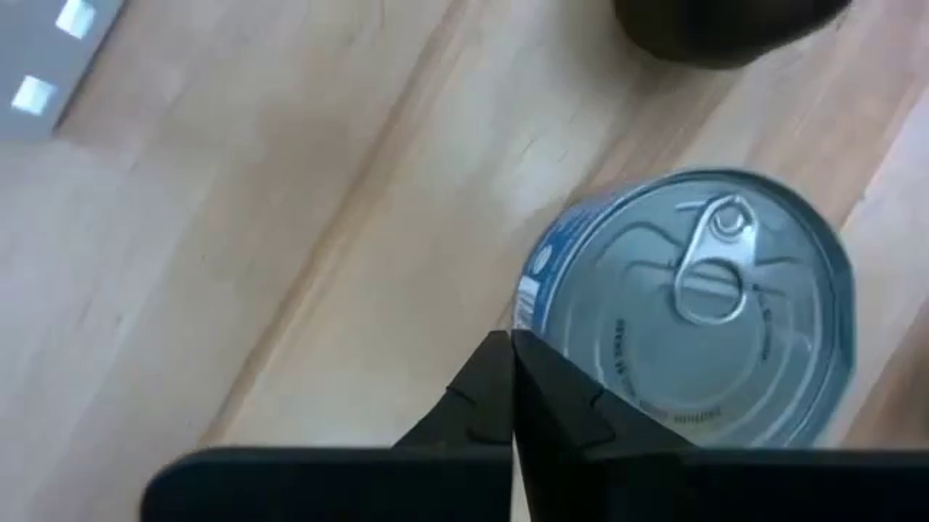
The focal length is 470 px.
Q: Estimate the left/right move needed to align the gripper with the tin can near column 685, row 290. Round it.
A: 4 centimeters to the right, roughly.
